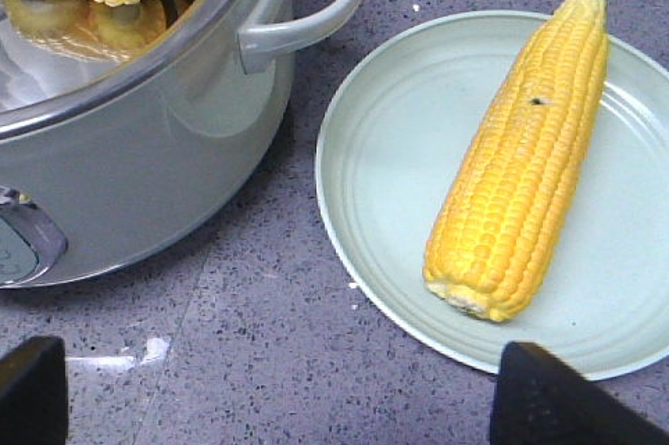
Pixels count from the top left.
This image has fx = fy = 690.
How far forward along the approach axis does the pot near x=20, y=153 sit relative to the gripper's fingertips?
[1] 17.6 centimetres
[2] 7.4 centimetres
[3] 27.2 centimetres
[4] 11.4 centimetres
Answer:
4
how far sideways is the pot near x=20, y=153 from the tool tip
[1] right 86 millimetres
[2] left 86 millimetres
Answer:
2
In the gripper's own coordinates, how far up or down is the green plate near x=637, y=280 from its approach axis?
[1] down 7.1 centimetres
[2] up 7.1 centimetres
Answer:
1
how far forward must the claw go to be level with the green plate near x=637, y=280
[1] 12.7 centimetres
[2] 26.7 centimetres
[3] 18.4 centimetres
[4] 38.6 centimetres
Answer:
3
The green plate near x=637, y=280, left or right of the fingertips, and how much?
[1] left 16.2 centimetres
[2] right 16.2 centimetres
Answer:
2
